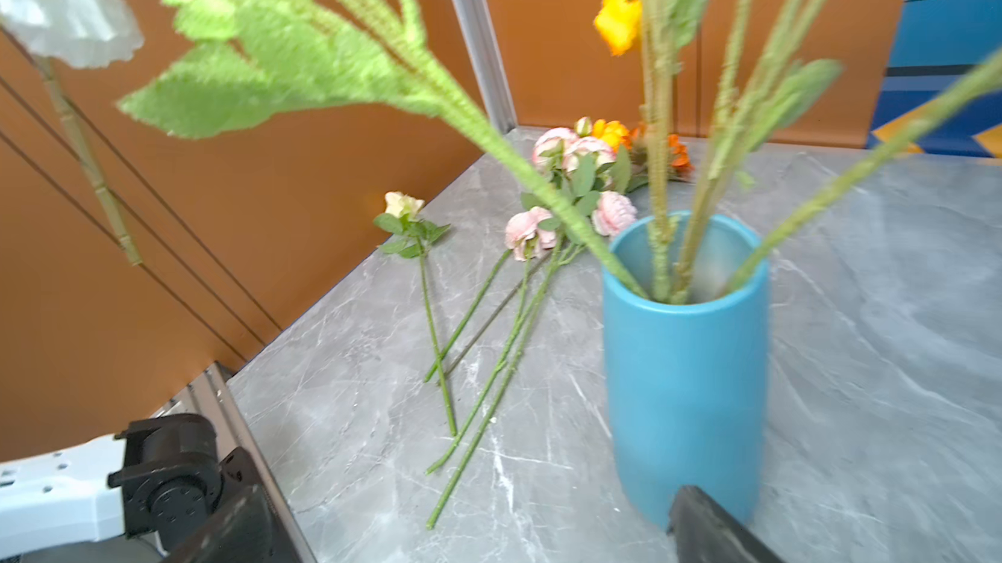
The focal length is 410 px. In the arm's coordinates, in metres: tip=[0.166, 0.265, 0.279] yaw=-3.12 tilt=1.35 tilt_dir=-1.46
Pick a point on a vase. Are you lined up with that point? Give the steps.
Vase: at (684, 376)
Where the gripper would land, going straight down: below the picture
Error right in the picture: about 0.077 m
Error up in the picture: about 0.077 m
Picture right, in the arm's axes = (cos(yaw), sin(yaw)) = (cos(-3.12), sin(-3.12)) = (-1.000, -0.022)
Picture up, in the arm's axes = (-sin(yaw), cos(yaw)) = (0.022, -1.000)
Move = error right * picture right + error up * picture up = 0.077 * (-1.000, -0.022) + 0.077 * (0.022, -1.000) = (-0.075, -0.079) m
Target = tip + move = (0.166, 0.265) + (-0.075, -0.079) = (0.091, 0.186) m
Distance to move = sqrt((-0.075)^2 + (-0.079)^2) = 0.109 m
Lined up (within 0.02 m)? 0.109 >= 0.02, so no
